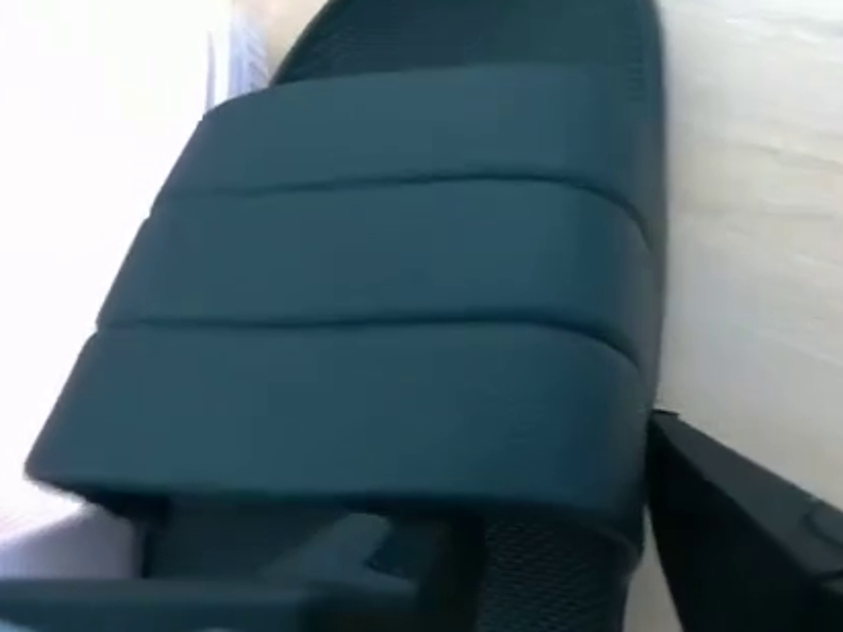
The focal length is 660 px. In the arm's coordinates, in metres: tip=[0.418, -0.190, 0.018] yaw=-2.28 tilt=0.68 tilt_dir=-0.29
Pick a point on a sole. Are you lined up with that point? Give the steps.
Sole: at (631, 510)
Spot straight below the gripper: (564, 443)
Error right in the picture ≈ 0.013 m
Error up in the picture ≈ -0.010 m
Picture right, in the arm's axes = (cos(yaw), sin(yaw)) = (cos(-2.28), sin(-2.28)) = (-0.651, -0.759)
Picture up, in the arm's axes = (-sin(yaw), cos(yaw)) = (0.759, -0.651)
Move = error right · picture right + error up · picture up = 0.013 · (-0.651, -0.759) + (-0.010) · (0.759, -0.651) = (-0.016, -0.003) m
Goal = tip + move = (0.418, -0.190) + (-0.016, -0.003) = (0.402, -0.193) m
Distance to move = √((-0.016)² + (-0.003)²) = 0.016 m
Lined up (within 0.02 m)? 0.016 < 0.02, so yes
